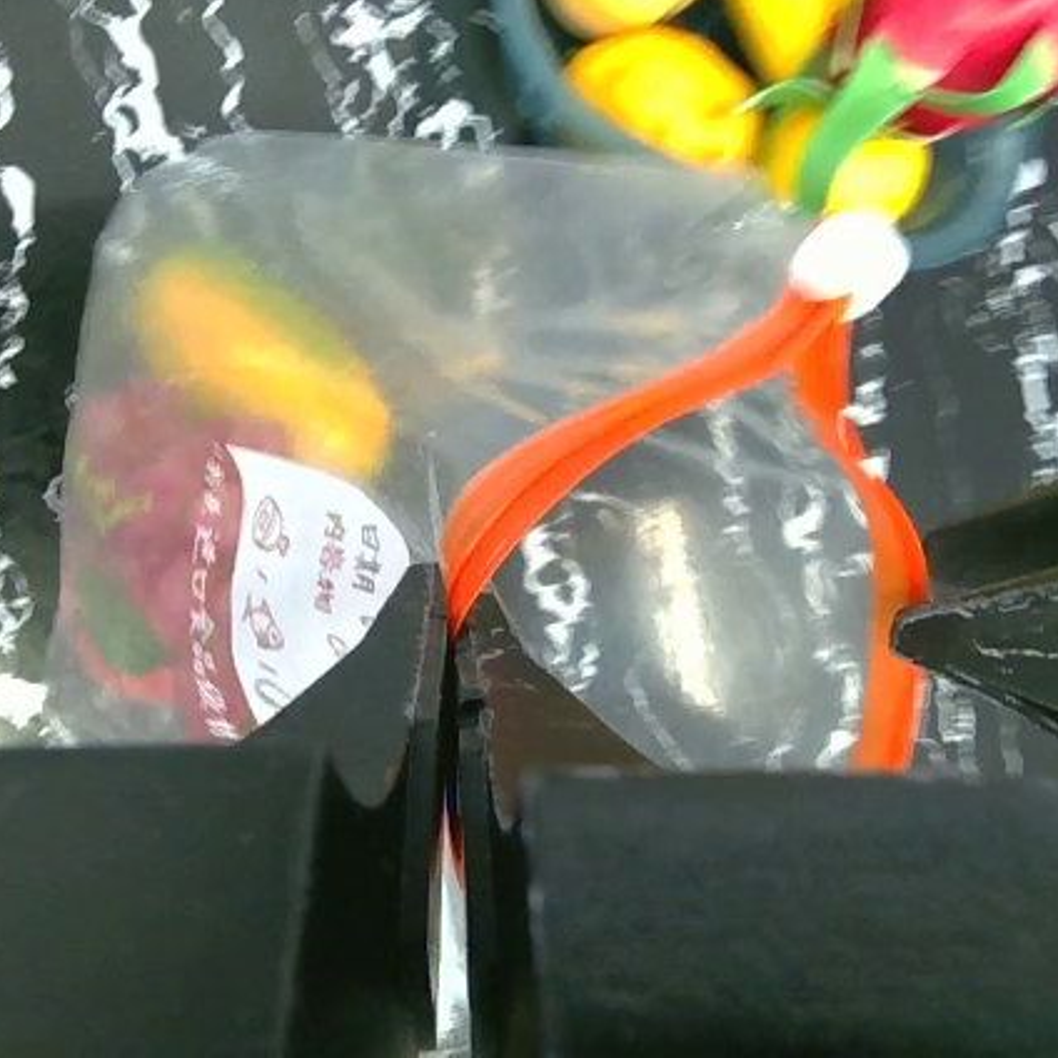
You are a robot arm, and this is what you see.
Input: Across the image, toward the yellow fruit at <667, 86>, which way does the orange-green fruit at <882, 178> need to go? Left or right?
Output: left
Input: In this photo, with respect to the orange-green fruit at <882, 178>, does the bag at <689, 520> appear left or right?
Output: left
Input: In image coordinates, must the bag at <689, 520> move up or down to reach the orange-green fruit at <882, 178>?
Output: up
